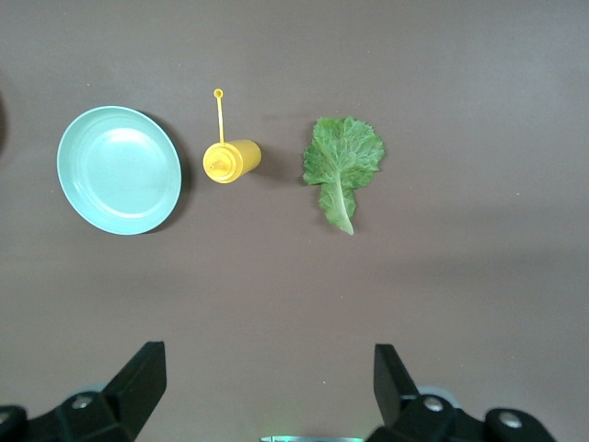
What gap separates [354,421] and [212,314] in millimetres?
330

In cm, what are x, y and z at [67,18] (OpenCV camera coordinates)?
(-33.9, -30.1, 52.2)

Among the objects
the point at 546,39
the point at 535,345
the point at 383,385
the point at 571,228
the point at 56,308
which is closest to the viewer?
the point at 383,385

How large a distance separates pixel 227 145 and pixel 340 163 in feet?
0.595

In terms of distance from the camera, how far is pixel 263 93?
0.528 metres

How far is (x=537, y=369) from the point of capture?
1.977 ft

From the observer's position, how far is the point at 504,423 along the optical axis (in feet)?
0.309

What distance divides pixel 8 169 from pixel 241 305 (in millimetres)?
447

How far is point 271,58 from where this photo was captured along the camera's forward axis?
1.691 feet

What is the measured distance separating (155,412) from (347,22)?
755mm

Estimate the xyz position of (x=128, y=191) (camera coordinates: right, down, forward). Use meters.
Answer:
(-0.271, -0.049, 0.570)

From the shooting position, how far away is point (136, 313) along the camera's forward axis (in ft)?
2.068

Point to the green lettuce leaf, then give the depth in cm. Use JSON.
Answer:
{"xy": [342, 162], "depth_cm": 52.3}

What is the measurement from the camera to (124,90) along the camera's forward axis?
54.0cm

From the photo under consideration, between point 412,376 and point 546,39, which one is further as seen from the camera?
point 412,376

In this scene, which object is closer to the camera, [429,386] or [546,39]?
[546,39]

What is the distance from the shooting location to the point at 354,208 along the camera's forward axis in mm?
555

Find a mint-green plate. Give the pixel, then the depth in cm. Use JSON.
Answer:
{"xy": [121, 170], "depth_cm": 56.4}

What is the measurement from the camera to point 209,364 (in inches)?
25.39

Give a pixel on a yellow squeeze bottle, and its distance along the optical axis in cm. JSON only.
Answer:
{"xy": [231, 162], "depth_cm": 40.4}
